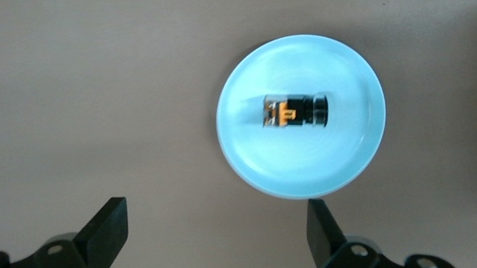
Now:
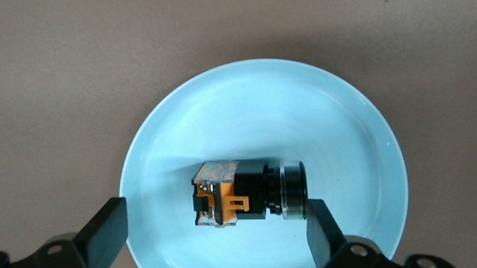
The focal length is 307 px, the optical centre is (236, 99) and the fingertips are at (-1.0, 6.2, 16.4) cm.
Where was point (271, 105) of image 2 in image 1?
[309, 63]
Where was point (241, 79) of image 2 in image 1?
[291, 46]
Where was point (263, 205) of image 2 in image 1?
[302, 117]
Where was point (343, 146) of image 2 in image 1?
[350, 91]
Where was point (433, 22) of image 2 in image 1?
[411, 19]
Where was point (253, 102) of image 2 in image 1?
[298, 60]
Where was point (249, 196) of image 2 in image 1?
[296, 110]
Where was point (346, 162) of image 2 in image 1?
[350, 100]
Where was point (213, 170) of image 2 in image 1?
[274, 96]
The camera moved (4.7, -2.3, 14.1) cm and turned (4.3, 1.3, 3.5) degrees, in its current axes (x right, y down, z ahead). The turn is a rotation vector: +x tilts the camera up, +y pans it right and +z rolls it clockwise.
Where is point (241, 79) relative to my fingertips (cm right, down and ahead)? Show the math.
Match in image 1: (291, 46)
Lens distortion: small
Corrected for the turn = (291, 46) rotated by (-4.3, -1.3, -3.5) degrees = (281, 67)
Shift in x = 281 − 241 = 40 px
Pixels from centre = 281 − 236 = 45 px
Depth = (focal length × move right − pixels from centre × move ahead) / shift = (307 × 4.7 − 45 × 14.1) / 40 = (1442.9 − 634.5) / 40 = 808.4 / 40 = 20.2 cm
Right of the camera = (x − centre x) × depth / focal length = (241 − 236) × 20.2 / 307 = 0.3 cm
Down from the camera = (y − centre y) × depth / focal length = (79 − 99) × 20.2 / 307 = -1.3 cm
Offset = (right, down, depth) − fingertips = (0.3, -1.3, 20.2) − (-1.0, 6.2, 16.4) = (1.3, -7.5, 3.8) cm
Would closing now pinch that exact spot? no
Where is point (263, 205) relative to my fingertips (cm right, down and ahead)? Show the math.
Match in image 1: (302, 117)
Lens distortion: small
Corrected for the turn = (302, 117) rotated by (-4.3, -1.3, -3.5) degrees = (297, 136)
Shift in y = 136 − 205 = -69 px
Pixels from centre = 136 − 99 = 37 px
Depth = (focal length × move down − pixels from centre × move ahead) / shift = (307 × (-2.3) − 37 × 14.1) / (-69) = (-706.1 − 521.7) / (-69) = -1227.8 / (-69) = 17.8 cm
Right of the camera = (x − centre x) × depth / focal length = (263 − 236) × 17.8 / 307 = 1.6 cm
Down from the camera = (y − centre y) × depth / focal length = (205 − 99) × 17.8 / 307 = 6.1 cm
Offset = (right, down, depth) − fingertips = (1.6, 6.1, 17.8) − (-1.0, 6.2, 16.4) = (2.6, -0.1, 1.4) cm
Would closing now pinch that exact spot? maybe
